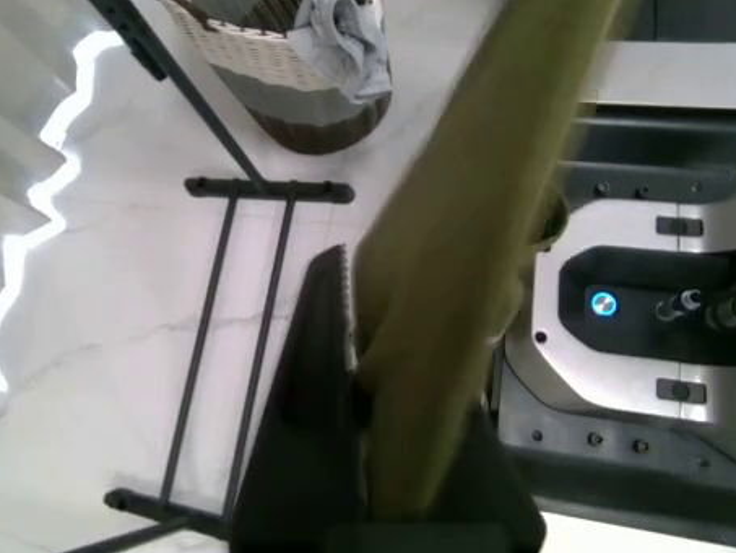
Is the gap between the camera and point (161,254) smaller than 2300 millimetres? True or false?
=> True.
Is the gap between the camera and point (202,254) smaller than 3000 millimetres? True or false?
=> True.
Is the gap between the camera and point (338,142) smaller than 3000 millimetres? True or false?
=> True.
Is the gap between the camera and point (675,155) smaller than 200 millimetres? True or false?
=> False.
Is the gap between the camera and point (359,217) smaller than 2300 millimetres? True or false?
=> True.
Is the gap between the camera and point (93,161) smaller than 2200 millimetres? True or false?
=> True.
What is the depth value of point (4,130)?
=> 1170 millimetres.
